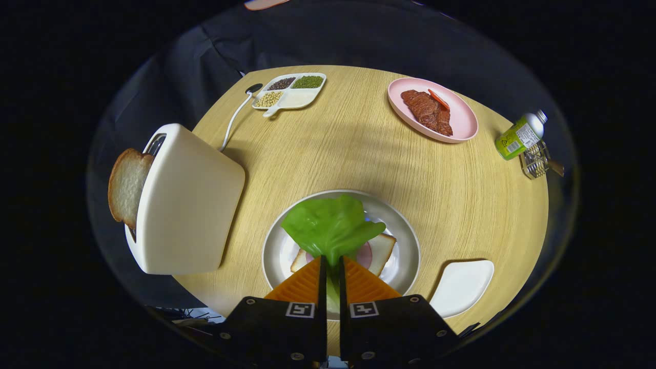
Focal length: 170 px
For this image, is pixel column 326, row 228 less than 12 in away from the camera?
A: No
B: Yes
B: Yes
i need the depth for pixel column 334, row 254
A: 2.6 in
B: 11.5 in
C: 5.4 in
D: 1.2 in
C: 5.4 in
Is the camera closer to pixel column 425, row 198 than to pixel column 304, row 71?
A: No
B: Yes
B: Yes
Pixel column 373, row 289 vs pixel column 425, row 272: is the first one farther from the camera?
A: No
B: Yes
A: No
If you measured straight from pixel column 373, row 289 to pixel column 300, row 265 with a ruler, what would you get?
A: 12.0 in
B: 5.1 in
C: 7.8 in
B: 5.1 in
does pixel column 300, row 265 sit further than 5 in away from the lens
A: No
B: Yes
B: Yes
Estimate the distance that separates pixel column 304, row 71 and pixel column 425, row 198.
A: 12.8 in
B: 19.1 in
B: 19.1 in
